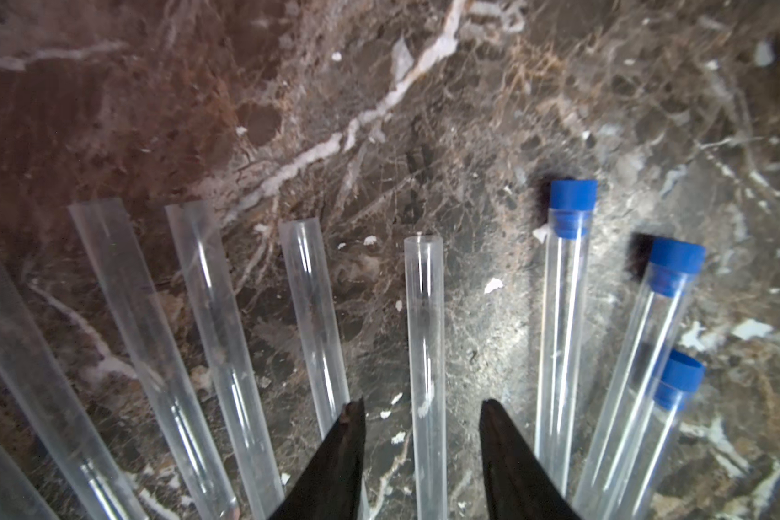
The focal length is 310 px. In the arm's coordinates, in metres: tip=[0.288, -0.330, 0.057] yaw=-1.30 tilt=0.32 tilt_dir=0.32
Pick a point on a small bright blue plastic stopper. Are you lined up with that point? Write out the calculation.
Small bright blue plastic stopper: at (677, 256)
Spot straight below the gripper: (420, 348)
Offset right in the image ≈ 0.095 m
Offset up in the image ≈ 0.042 m
Image right, in the arm's axes = (cos(yaw), sin(yaw)) = (cos(-1.30), sin(-1.30)) = (0.267, -0.964)
Image up, in the arm's axes = (-sin(yaw), cos(yaw)) = (0.964, 0.267)
Move = offset right × image right + offset up × image up = 0.095 × (0.267, -0.964) + 0.042 × (0.964, 0.267) = (0.066, -0.080) m
New position = tip + move = (0.288, -0.330) + (0.066, -0.080) = (0.354, -0.410) m
Length of the move = √(0.066² + (-0.080)²) = 0.104 m
Lined up (within 0.02 m)? 0.104 ≥ 0.02, so no
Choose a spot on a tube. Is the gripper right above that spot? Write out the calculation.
Tube: at (195, 226)
Spot straight below the gripper: (420, 348)
Offset right in the image ≈ -0.092 m
Offset up in the image ≈ 0.051 m
Image right, in the arm's axes = (cos(yaw), sin(yaw)) = (cos(-1.30), sin(-1.30)) = (0.267, -0.964)
Image up, in the arm's axes = (-sin(yaw), cos(yaw)) = (0.964, 0.267)
Move = offset right × image right + offset up × image up = -0.092 × (0.267, -0.964) + 0.051 × (0.964, 0.267) = (0.025, 0.102) m
New position = tip + move = (0.288, -0.330) + (0.025, 0.102) = (0.313, -0.228) m
Length of the move = √(0.025² + 0.102²) = 0.105 m
Lined up (within 0.02 m)? 0.105 ≥ 0.02, so no
